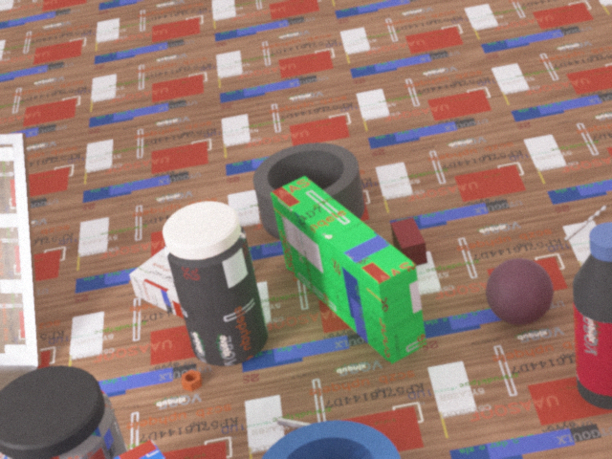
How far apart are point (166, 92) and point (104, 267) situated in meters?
0.333

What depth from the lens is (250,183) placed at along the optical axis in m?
1.326

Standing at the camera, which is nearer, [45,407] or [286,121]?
[45,407]

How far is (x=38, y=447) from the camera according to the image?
83.8cm

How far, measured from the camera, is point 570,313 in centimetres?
108.6

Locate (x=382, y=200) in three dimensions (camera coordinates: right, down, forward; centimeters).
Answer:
(7.7, -2.9, 126.3)

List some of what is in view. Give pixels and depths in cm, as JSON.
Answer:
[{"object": "block", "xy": [409, 240], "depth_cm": 116.4}, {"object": "ball", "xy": [519, 292], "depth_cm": 104.8}]

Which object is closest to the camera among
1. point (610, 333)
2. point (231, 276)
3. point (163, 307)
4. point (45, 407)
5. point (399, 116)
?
point (45, 407)

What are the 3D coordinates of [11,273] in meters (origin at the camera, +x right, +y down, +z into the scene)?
(-0.260, 0.039, 1.121)

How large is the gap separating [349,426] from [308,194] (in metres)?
0.238

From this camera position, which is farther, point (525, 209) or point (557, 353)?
point (525, 209)

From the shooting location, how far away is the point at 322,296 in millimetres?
1145

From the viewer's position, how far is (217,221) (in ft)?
3.421

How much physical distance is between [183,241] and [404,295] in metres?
0.186

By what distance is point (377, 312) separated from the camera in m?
1.045

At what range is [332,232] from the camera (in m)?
1.081

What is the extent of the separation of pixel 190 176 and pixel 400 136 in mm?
227

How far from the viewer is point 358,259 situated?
104.6cm
